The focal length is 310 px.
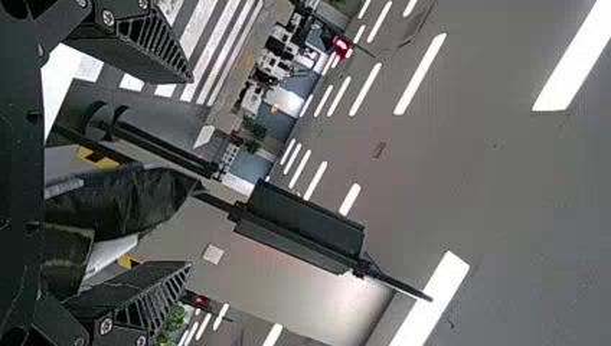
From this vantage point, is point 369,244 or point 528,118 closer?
point 528,118

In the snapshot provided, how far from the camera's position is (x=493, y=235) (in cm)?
204.1

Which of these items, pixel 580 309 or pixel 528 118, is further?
pixel 528 118

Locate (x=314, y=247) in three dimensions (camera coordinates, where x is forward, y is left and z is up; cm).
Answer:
(169.0, -4.6, -41.1)

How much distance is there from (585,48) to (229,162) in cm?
1211.3

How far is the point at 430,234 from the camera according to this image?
8.641ft

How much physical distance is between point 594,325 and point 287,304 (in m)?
1.87

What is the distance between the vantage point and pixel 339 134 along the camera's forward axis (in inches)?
269.61

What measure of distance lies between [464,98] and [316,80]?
32.864 feet

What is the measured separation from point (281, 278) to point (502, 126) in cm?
212.1

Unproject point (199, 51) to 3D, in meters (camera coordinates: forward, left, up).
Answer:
(3.623, 1.244, 1.404)

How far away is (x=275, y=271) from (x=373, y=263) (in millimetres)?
1177

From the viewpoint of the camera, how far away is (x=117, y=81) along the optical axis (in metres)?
2.20

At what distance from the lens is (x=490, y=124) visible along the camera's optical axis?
8.443ft

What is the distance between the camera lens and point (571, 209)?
5.472ft

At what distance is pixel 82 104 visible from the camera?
1939 millimetres

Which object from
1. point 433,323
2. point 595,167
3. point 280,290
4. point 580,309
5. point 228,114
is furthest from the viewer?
point 228,114

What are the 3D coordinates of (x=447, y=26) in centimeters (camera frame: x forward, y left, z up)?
(426.0, -194.1, 199.4)

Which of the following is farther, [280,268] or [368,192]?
[368,192]

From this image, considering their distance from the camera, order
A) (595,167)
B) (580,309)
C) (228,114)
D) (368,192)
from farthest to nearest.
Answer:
(228,114)
(368,192)
(595,167)
(580,309)

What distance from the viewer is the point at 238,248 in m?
2.40

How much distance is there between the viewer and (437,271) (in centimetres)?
234.4

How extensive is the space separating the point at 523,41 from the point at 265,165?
11.40 metres
